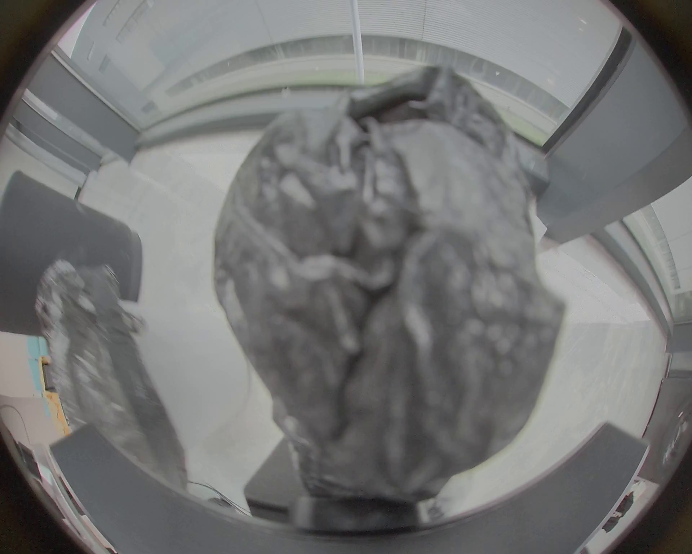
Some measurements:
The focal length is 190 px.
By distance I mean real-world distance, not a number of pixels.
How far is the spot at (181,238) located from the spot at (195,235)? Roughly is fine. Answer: My estimate is 41 millimetres.
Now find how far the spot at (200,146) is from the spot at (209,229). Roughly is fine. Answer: Roughly 258 millimetres.
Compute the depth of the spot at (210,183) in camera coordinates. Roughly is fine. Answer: Estimated at 300 millimetres.
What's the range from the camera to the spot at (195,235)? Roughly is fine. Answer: It's about 289 millimetres away.
